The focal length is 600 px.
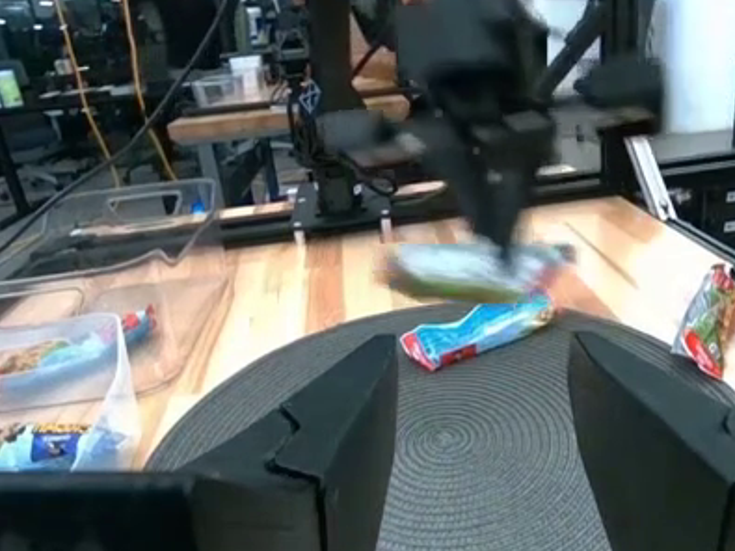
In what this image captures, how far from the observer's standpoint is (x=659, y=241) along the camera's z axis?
1.983 feet

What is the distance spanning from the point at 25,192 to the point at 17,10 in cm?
103.3

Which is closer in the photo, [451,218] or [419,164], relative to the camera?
[419,164]

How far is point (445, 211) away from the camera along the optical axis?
0.753 meters

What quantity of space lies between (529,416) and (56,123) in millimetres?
3975

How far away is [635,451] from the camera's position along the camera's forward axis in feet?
0.248

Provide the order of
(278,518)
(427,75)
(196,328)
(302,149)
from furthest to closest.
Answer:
(302,149) > (196,328) > (427,75) > (278,518)

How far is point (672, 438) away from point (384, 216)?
0.684 metres

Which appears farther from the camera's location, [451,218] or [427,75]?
[451,218]

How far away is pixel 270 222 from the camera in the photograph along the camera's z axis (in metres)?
0.774

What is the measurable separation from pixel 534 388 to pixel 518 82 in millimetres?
202

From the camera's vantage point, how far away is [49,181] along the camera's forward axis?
3819 mm

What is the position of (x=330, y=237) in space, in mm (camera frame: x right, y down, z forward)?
(-43, -47, 746)

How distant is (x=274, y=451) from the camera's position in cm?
6.6

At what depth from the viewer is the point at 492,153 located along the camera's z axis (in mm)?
316

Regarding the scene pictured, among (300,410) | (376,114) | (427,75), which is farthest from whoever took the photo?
(376,114)

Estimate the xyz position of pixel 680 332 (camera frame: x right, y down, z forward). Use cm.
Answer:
(21.8, 4.0, 39.9)

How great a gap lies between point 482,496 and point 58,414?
0.308 meters

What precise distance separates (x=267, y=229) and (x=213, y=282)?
0.576 ft

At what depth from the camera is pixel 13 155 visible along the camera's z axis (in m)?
3.743

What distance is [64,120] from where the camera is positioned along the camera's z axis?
3.709 metres

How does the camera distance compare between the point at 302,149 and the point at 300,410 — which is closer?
the point at 300,410

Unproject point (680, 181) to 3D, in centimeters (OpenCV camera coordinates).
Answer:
(41.4, -12.4, 75.2)
